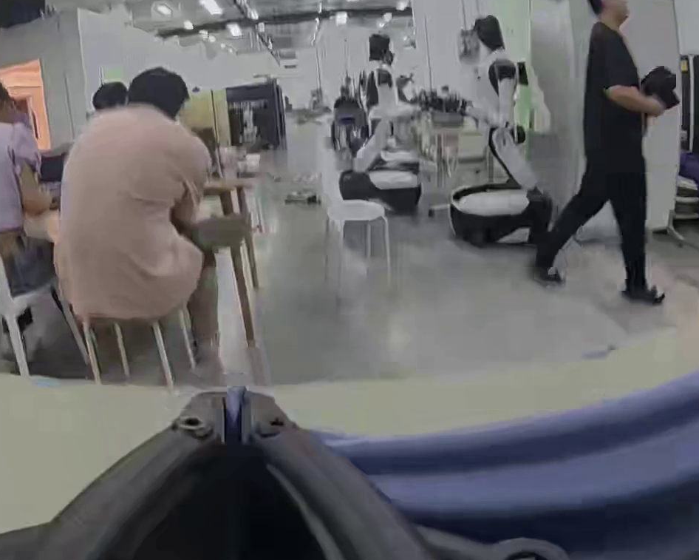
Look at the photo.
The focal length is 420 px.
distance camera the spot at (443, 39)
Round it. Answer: 4.72 m.
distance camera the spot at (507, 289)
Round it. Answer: 2.25 m.
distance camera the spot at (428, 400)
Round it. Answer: 0.81 m.
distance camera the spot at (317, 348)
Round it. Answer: 1.81 m.
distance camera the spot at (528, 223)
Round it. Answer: 2.63 m.
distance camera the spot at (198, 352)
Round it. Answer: 1.52 m.
